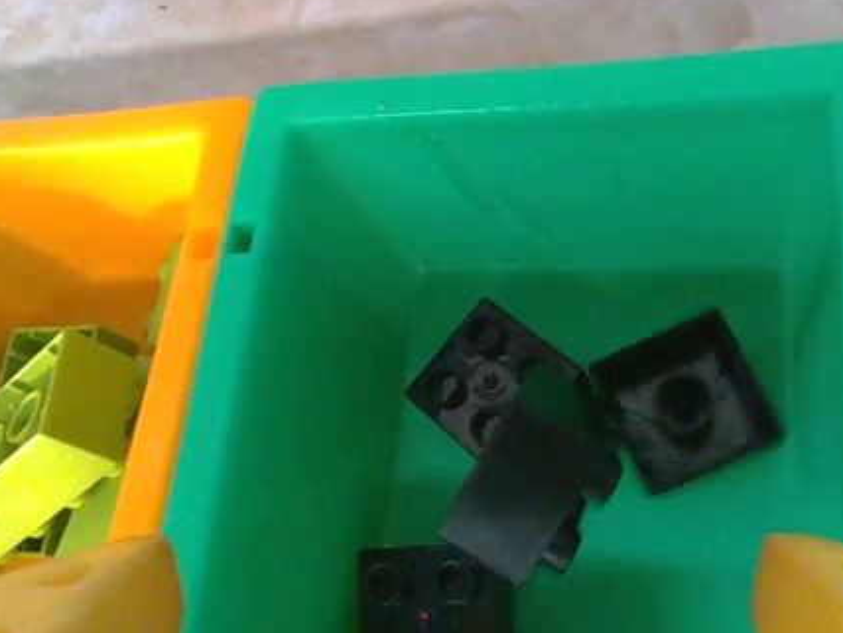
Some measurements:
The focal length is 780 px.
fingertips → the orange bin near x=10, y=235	19cm
